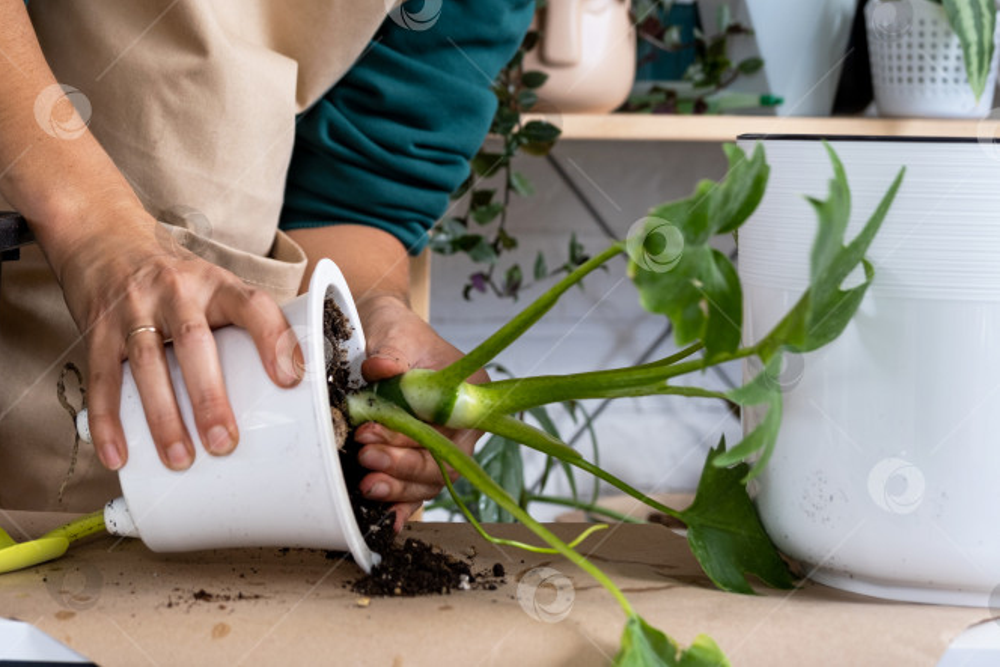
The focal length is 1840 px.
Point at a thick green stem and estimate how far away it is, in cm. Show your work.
Pixel: (475, 478)
Endpoints: (357, 393), (634, 610)
Apparent size = sqrt((634 - 357)**2 + (610 - 393)**2) = 352 px
Physical size ~ 20.9 cm
Depth = focal length * physical size / apparent size = 1840 * 20.9 / 352 = 109.2 cm
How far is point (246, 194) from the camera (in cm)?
147.7
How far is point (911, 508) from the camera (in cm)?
101.2
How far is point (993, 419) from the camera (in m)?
1.00
